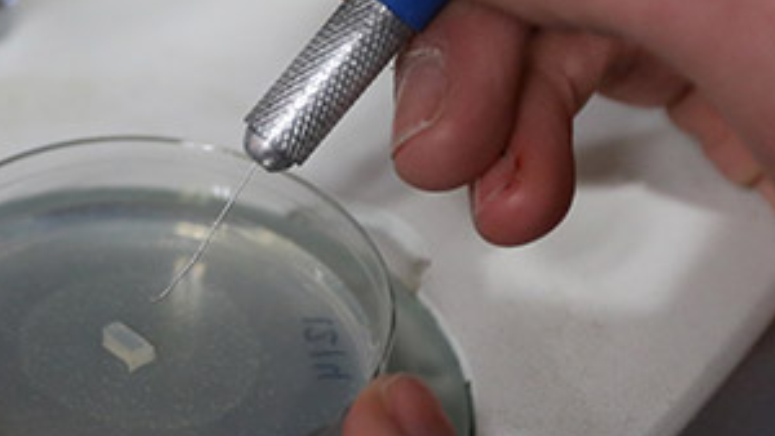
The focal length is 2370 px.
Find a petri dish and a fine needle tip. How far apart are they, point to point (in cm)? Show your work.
Petri dish: pixel (138, 359), depth ≈ 28.0 cm
Fine needle tip: pixel (205, 241), depth ≈ 30.3 cm
Difference across the image ≈ 1.6 cm
Depth difference = 30.3 - 28.0 = 2.3 cm
Straight-line distance = √(difference across the image² + depth difference²) = √(1.6² + 2.3²) = 2.8 cm
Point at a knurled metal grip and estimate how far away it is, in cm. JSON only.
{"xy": [324, 81], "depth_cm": 27.4}
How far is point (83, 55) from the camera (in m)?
0.337
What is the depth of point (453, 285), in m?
0.302
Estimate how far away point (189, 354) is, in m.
0.283
